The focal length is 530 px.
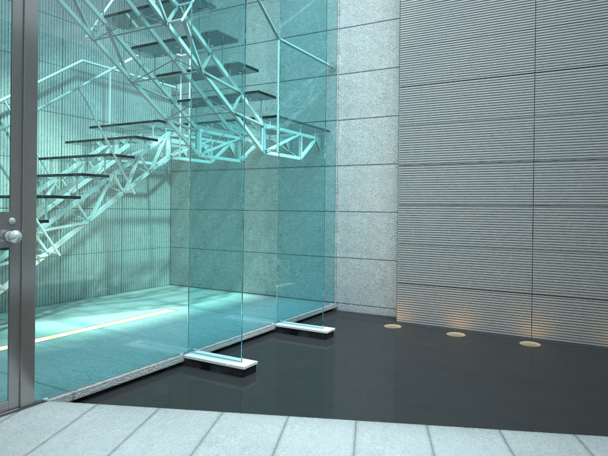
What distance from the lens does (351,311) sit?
4581 mm

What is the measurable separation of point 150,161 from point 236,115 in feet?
1.70

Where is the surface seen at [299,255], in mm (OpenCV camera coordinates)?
(-32, 326, 3742)

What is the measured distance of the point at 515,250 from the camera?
375 centimetres

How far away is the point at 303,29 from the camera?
3735 millimetres

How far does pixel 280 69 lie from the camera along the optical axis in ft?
12.6

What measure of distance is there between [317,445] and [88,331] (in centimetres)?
123

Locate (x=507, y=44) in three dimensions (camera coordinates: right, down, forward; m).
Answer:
(1.46, -1.18, 3.78)

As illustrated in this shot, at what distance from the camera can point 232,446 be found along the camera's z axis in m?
1.83

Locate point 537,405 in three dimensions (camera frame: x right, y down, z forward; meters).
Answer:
(1.07, 0.90, 2.41)

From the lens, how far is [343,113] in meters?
4.63

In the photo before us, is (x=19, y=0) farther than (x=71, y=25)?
No

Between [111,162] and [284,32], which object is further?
[284,32]

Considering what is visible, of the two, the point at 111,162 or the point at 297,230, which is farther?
the point at 297,230

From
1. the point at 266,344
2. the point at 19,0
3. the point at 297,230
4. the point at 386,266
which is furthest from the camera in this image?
the point at 386,266

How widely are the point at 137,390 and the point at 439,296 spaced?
236cm

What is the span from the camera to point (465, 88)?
3925mm

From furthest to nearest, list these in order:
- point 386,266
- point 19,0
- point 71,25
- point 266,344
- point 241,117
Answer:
point 386,266 > point 266,344 > point 241,117 > point 71,25 > point 19,0

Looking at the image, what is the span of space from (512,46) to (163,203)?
2.68m

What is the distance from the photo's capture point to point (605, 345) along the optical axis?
3.46m

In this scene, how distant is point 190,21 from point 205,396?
2.03 metres

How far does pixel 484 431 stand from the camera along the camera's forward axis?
6.49 ft

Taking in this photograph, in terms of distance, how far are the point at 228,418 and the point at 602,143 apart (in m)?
2.96
